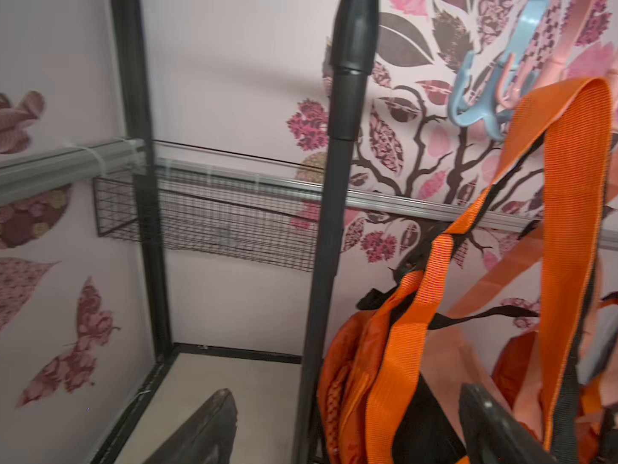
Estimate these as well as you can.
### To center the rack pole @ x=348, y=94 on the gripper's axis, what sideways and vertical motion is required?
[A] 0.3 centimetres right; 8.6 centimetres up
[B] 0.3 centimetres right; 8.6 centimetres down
[A] 0.3 centimetres right; 8.6 centimetres up

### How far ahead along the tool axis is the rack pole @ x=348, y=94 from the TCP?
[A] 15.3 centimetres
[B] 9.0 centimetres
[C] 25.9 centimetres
[A] 15.3 centimetres

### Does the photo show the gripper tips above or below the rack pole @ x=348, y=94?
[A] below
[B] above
[A] below

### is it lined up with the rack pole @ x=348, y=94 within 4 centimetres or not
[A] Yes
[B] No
[B] No

